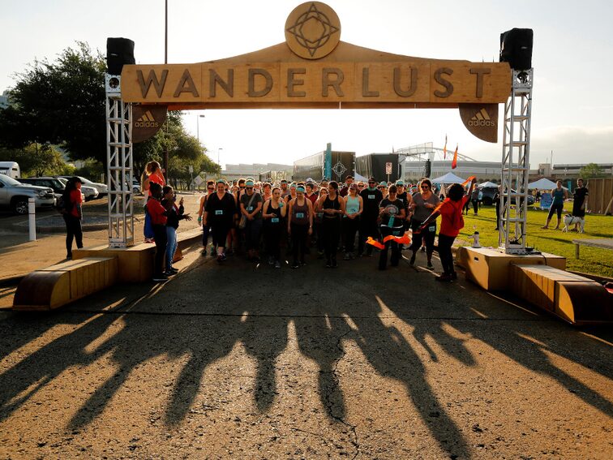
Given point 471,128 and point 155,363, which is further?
point 471,128

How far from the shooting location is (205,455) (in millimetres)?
2741

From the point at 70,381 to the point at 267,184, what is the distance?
7897mm

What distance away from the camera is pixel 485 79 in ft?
25.3

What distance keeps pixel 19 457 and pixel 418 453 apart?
8.52 feet

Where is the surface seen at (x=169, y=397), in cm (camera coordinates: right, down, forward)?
(-115, 140, 351)

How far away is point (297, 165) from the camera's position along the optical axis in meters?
39.9

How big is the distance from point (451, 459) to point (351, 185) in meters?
8.39

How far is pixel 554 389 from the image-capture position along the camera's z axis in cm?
373

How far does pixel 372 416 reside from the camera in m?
3.24

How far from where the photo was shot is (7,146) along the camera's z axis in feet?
85.1

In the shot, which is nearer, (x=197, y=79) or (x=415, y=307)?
(x=415, y=307)

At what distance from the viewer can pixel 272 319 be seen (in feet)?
18.7

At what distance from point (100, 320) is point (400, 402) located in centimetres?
411

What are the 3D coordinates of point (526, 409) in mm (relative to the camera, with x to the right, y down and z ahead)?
(1779, 1448, 3375)

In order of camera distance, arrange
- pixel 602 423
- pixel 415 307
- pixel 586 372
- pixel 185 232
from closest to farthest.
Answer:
pixel 602 423, pixel 586 372, pixel 415 307, pixel 185 232

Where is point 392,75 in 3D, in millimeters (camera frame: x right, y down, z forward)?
(1626, -2944, 7960)

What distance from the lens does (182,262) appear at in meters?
9.90

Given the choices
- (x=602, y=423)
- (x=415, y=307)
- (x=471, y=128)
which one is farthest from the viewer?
(x=471, y=128)

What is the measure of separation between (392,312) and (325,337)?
1.48 metres

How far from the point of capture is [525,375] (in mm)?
4015

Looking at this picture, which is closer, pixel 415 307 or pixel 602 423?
pixel 602 423

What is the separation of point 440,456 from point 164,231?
6289mm
